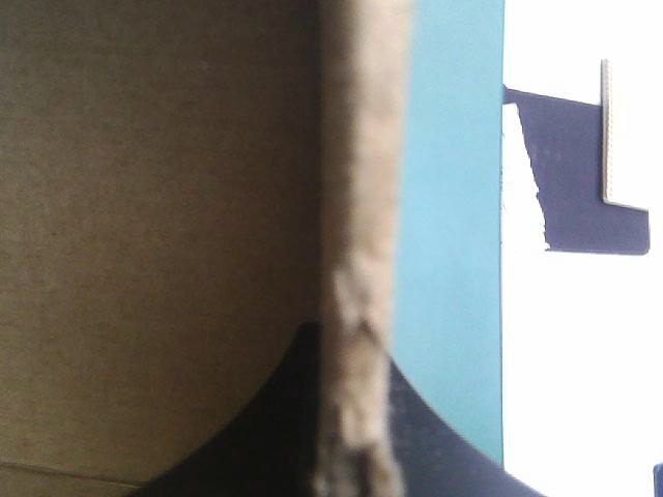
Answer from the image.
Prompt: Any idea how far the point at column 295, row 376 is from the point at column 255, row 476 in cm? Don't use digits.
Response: three centimetres

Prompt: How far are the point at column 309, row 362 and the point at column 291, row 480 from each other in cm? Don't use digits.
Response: four centimetres

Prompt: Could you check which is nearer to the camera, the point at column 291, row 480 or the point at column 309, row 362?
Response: the point at column 291, row 480

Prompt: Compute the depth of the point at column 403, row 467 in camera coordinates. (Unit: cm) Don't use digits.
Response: seven centimetres

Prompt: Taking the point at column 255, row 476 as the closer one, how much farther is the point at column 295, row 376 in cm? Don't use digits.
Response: three centimetres

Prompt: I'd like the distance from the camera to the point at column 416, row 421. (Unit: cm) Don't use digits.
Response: eight centimetres

